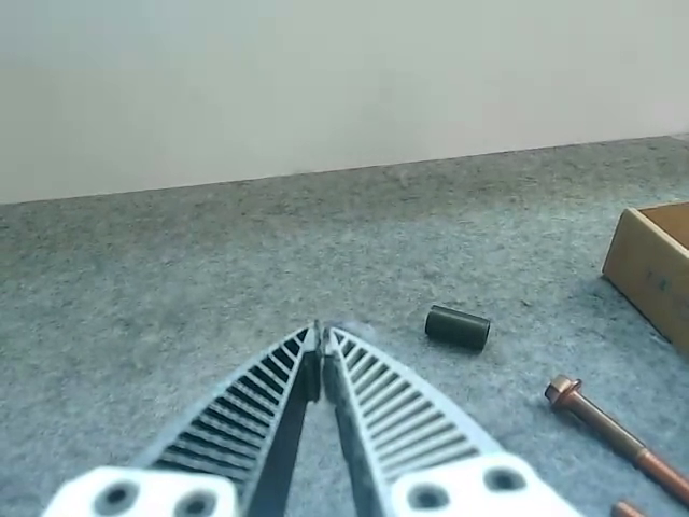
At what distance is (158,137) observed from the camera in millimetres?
432

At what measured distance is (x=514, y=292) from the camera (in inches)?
12.53

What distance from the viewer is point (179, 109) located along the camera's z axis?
42.1 centimetres

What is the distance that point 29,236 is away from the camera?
39.9 centimetres

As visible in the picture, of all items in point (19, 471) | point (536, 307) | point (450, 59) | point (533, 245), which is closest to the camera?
point (19, 471)

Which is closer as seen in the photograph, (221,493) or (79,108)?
(221,493)

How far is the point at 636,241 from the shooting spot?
29.1 cm

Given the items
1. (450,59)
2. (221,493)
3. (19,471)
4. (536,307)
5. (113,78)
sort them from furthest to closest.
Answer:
(450,59)
(113,78)
(536,307)
(19,471)
(221,493)

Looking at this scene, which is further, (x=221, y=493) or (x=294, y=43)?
(x=294, y=43)

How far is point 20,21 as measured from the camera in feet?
1.199

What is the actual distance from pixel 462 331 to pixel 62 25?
371mm

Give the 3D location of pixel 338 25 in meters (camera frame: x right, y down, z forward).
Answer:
(-0.005, -0.191, 0.400)

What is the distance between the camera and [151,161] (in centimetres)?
44.3

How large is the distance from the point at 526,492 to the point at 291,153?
415 millimetres

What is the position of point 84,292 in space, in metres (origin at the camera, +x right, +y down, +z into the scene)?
(-0.181, 0.024, 0.339)

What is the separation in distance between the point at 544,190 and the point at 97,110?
15.29 inches

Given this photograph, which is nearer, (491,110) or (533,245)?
(533,245)

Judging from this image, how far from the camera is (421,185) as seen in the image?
1.442 feet

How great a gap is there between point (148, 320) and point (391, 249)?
0.175 meters

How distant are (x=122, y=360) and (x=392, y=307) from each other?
16.6cm

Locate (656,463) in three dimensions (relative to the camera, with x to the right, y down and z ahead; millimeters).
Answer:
(137, 90, 213)

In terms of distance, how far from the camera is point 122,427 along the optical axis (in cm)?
24.9

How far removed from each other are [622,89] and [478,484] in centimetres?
50.7
